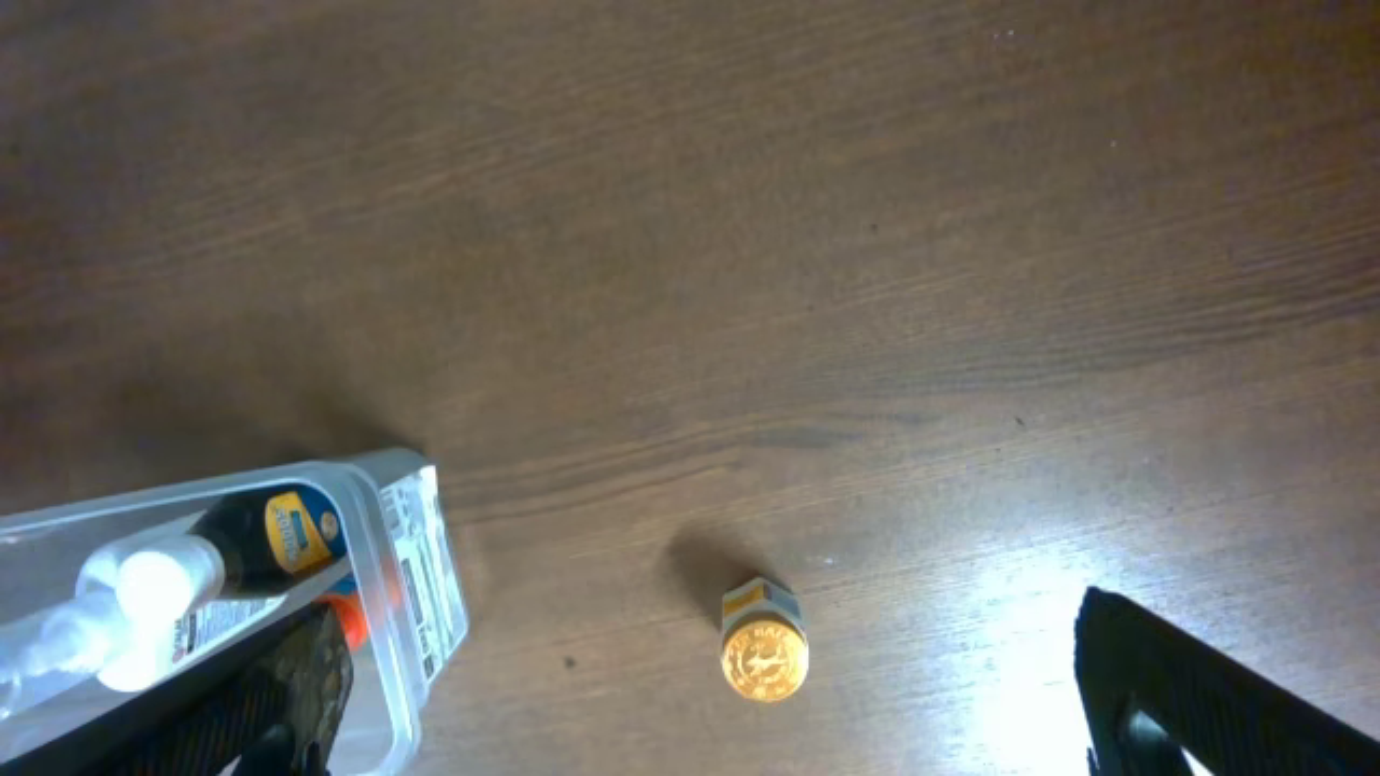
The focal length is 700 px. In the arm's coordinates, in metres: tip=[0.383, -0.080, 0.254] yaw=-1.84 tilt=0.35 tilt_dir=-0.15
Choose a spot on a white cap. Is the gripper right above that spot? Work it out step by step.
White cap: pixel (169, 580)
Spot straight below the gripper: (709, 415)
Gap right in the picture ≈ -0.197 m
Gap up in the picture ≈ -0.051 m
Picture right, in the arm's axes = (cos(yaw), sin(yaw)) = (cos(-1.84), sin(-1.84)) = (-0.266, -0.964)
Picture up, in the arm's axes = (-sin(yaw), cos(yaw)) = (0.964, -0.266)
Move = gap right × picture right + gap up × picture up = -0.197 × (-0.266, -0.964) + (-0.051) × (0.964, -0.266) = (0.003, 0.203) m
Goal = tip + move = (0.383, -0.080) + (0.003, 0.203) = (0.386, 0.123) m
Distance to move = √(0.003² + 0.203²) = 0.203 m
Lined up (within 0.02 m)? 0.203 ≥ 0.02, so no
